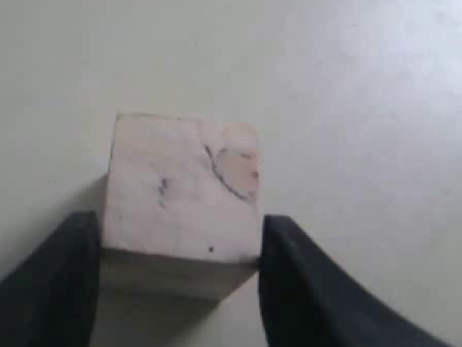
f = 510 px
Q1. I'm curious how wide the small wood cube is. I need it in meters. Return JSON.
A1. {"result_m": 0.034}

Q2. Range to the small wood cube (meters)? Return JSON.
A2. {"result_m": 0.112}

